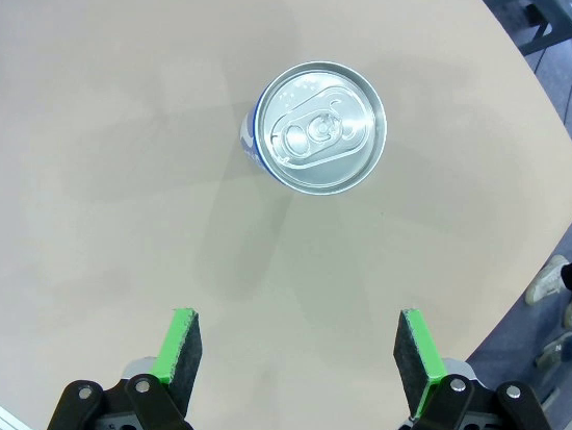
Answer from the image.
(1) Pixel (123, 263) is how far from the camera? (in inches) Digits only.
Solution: 10.4
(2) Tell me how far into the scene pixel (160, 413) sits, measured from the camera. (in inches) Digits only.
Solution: 3.1
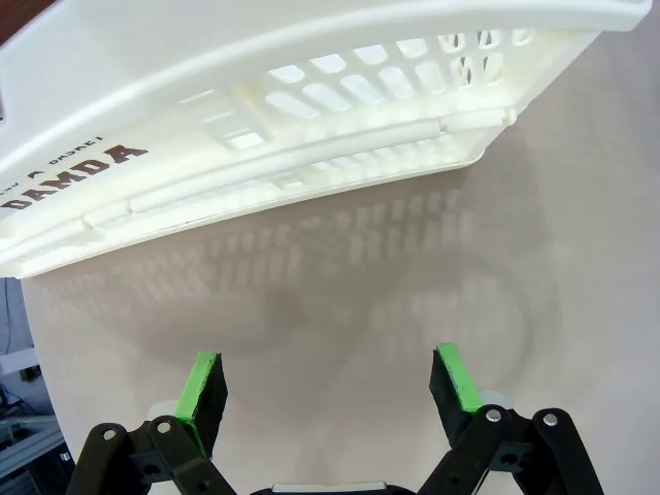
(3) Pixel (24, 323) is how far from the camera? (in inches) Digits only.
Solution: 46.0
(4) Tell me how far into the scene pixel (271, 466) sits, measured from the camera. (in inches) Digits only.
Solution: 9.0
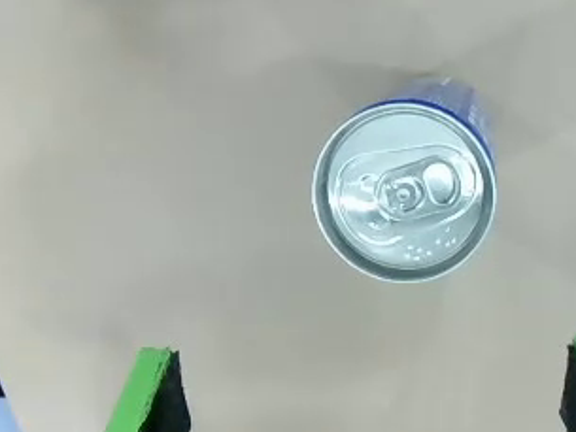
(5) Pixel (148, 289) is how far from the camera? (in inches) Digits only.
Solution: 14.7
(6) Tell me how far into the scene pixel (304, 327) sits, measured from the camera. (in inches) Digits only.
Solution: 13.9
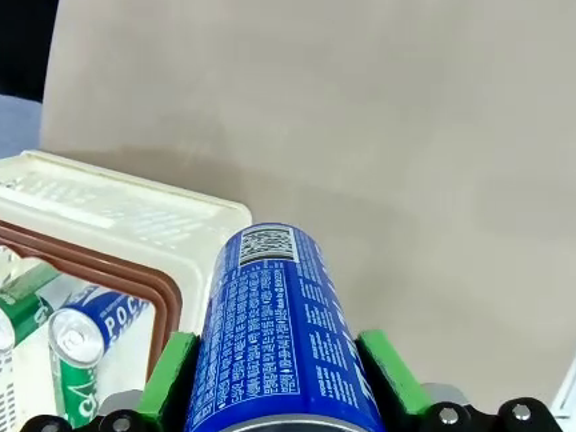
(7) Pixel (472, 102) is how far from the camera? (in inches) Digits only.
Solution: 15.6
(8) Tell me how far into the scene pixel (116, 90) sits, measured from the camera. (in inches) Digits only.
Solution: 16.9
